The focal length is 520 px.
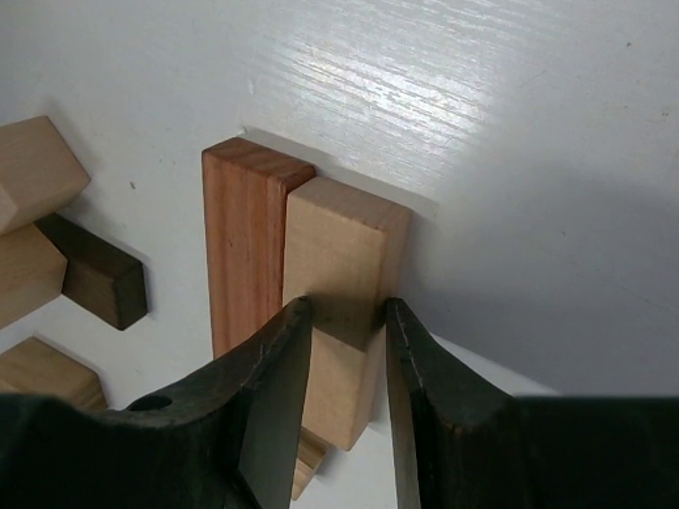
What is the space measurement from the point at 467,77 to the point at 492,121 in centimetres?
1.1

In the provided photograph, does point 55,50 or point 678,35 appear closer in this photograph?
point 678,35

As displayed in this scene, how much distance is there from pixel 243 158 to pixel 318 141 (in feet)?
0.069

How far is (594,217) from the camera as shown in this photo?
0.110 meters

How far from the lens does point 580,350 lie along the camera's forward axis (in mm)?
127

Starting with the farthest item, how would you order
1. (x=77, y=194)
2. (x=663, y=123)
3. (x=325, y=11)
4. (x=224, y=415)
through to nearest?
(x=77, y=194)
(x=325, y=11)
(x=663, y=123)
(x=224, y=415)

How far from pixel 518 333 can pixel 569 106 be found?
0.198 feet

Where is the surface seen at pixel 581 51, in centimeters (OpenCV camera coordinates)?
(4.7, -4.0, 9.7)

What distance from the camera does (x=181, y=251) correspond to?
0.196 meters

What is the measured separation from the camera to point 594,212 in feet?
0.359

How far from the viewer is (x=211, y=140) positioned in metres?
0.160

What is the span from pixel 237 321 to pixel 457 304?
2.89 inches

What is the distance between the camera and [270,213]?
14.0cm

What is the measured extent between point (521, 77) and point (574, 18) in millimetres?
15

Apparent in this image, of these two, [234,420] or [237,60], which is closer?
[234,420]

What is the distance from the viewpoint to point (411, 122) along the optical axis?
12.2cm

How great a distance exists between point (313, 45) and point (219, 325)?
0.322 ft

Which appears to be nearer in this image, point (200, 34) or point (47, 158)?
point (200, 34)

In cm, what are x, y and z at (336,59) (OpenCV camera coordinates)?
(-0.1, -4.8, 12.5)

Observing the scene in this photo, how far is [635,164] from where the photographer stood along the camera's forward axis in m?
0.101

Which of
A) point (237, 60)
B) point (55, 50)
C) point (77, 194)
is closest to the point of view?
point (237, 60)

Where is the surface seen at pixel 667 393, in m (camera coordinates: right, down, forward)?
(0.079, 0.033, 0.120)

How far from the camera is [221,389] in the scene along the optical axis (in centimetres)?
8.3
